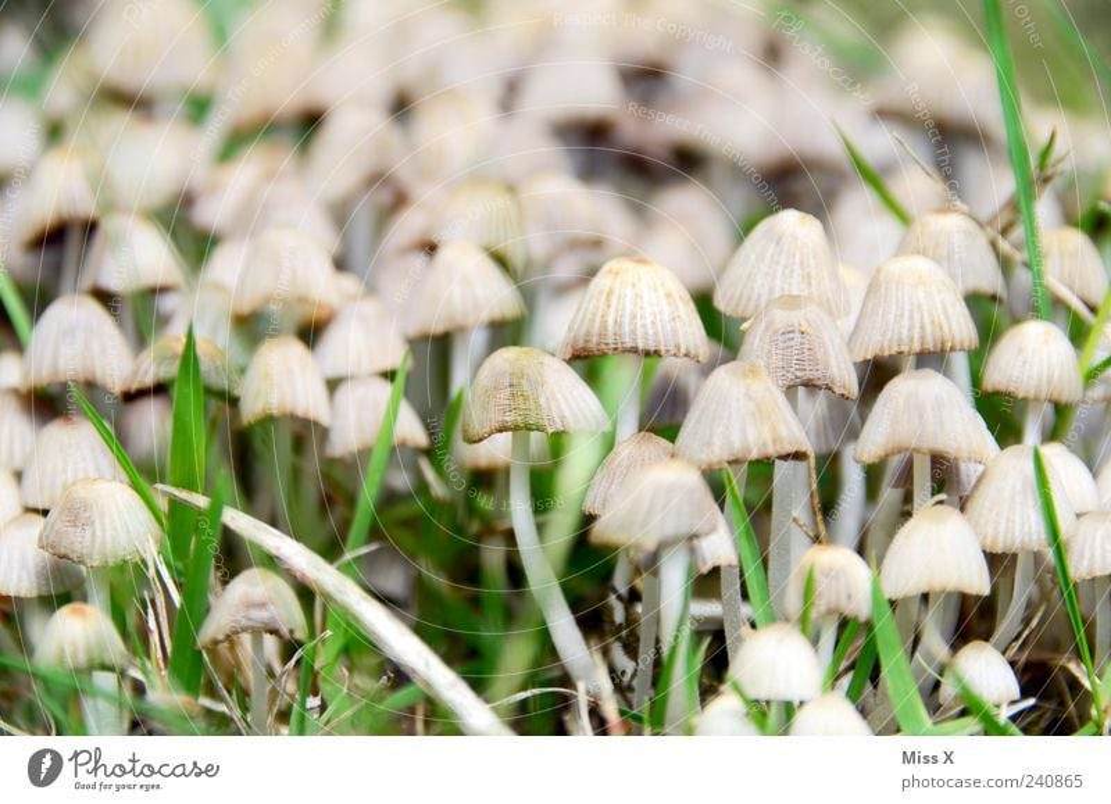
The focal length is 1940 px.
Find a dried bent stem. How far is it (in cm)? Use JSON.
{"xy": [363, 615], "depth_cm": 19.3}
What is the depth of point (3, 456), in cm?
20.2
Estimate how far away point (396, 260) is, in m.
0.211
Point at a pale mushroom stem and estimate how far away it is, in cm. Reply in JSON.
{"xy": [543, 572], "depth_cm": 19.8}
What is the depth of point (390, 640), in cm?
19.3
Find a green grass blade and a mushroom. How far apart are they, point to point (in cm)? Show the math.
Green grass blade: pixel (1067, 578), depth ≈ 19.1 cm
Mushroom: pixel (521, 414), depth ≈ 18.4 cm
Gap in the image plane ≈ 5.6 cm
Depth gap = 19.1 - 18.4 = 0.7 cm
Total distance = √(gap in the image plane² + depth gap²) = √(5.6² + 0.7²) = 5.6 cm
